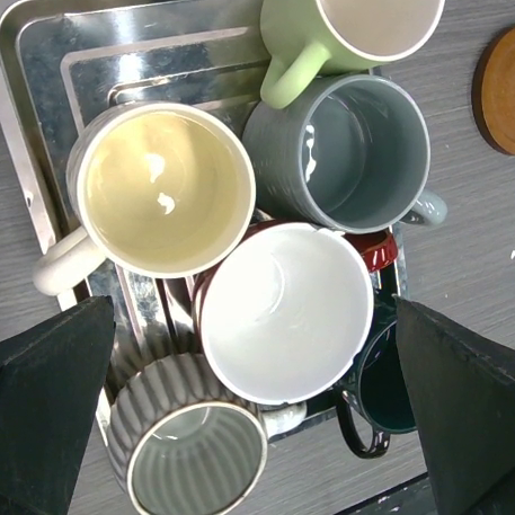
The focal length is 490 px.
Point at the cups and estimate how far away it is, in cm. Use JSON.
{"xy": [281, 313], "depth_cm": 35.7}
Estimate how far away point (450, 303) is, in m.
0.44
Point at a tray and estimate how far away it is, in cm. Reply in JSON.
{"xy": [14, 76], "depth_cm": 28.7}
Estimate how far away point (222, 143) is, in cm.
26.6
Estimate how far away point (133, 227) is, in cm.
32.0
